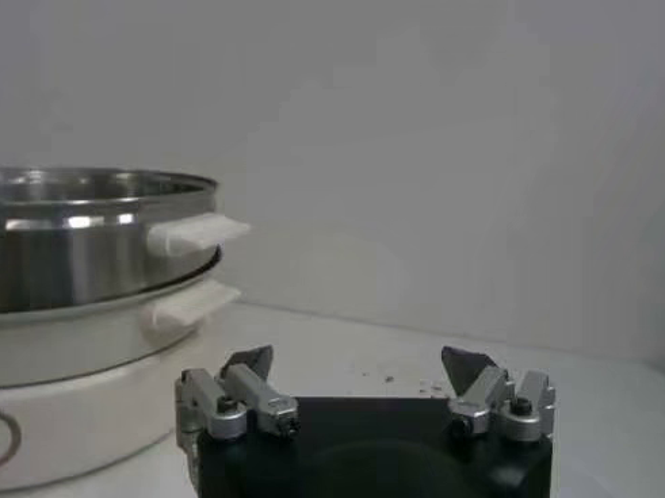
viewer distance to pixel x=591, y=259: 0.568 metres.
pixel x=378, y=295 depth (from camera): 0.662 metres.
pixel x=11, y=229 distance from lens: 0.279 metres.
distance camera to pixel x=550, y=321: 0.600 metres.
